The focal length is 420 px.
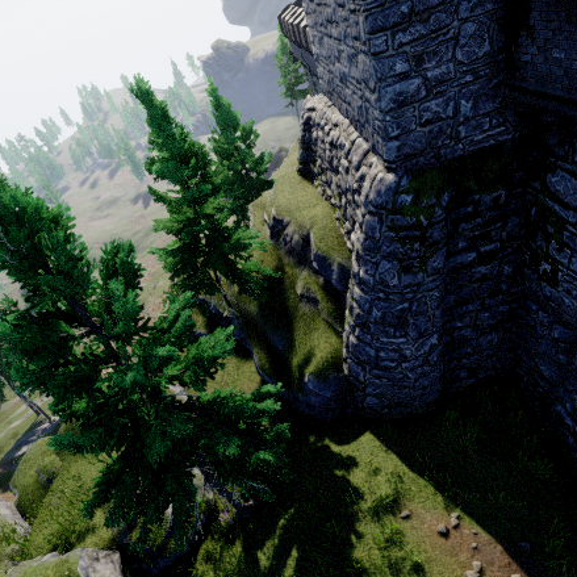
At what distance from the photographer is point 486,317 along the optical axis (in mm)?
13711

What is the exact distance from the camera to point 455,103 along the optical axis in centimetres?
1087

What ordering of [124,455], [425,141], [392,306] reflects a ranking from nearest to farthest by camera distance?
[124,455], [425,141], [392,306]

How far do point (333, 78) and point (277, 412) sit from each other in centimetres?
1276

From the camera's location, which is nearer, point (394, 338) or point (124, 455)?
point (124, 455)

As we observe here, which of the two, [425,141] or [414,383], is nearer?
[425,141]

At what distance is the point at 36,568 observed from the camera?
11991 millimetres

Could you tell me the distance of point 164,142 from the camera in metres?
14.5

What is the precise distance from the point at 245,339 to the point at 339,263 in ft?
19.2

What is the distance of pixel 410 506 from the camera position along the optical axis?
11.6 meters

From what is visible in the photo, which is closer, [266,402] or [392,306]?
[266,402]

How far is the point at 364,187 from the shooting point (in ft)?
40.6

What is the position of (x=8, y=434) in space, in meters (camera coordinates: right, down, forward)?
(-32.04, 16.73, 44.89)

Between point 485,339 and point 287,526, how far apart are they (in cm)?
882

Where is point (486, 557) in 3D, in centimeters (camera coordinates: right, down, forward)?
(487, 664, 993)

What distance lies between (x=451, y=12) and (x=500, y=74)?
188 centimetres

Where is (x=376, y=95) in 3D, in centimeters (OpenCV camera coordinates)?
(209, -458, 1086)

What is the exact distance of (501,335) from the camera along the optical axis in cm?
1424

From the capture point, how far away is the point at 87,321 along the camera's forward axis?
8.34m

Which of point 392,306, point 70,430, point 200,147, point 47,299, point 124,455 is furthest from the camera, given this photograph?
point 70,430

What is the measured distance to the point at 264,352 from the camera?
17611 millimetres

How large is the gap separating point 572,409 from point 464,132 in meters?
8.21

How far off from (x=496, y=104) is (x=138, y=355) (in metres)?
10.2
